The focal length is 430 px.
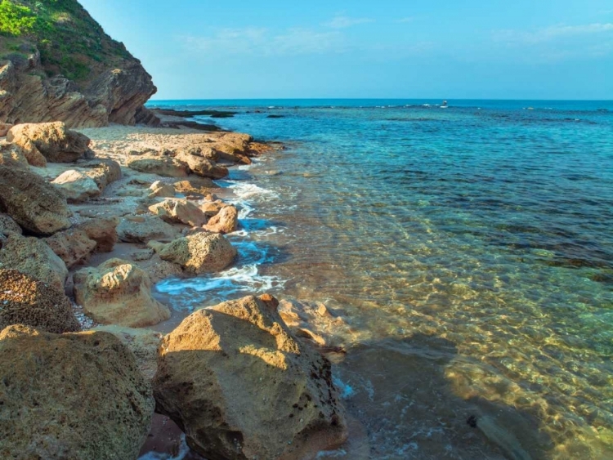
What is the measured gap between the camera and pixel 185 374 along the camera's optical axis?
389 cm

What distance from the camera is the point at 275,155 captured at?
24.4 metres

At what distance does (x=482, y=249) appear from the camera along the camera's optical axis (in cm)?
955

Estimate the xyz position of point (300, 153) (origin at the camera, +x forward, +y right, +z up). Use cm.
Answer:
(2517, -36, 453)

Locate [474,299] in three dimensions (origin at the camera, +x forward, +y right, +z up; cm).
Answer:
(733, 289, -119)

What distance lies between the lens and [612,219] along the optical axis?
1171 centimetres

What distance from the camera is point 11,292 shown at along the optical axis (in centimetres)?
417

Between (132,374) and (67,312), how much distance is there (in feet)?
5.32

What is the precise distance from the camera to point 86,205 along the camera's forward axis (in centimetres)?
1030

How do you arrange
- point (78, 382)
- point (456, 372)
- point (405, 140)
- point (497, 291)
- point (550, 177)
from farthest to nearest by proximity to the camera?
point (405, 140)
point (550, 177)
point (497, 291)
point (456, 372)
point (78, 382)

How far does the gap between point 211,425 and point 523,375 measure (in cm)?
401

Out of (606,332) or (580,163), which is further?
(580,163)

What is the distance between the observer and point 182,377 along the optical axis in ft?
12.7

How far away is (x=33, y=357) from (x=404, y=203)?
38.8 ft

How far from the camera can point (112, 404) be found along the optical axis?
123 inches

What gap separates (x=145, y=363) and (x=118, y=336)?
0.54 m

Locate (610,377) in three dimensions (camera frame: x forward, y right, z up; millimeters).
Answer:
(5461, 3887, -1883)

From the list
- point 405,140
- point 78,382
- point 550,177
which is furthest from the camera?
point 405,140

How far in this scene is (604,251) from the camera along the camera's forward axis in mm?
9469

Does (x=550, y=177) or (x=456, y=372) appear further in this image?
(x=550, y=177)

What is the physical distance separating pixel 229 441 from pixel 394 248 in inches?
262

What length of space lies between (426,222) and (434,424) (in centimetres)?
745
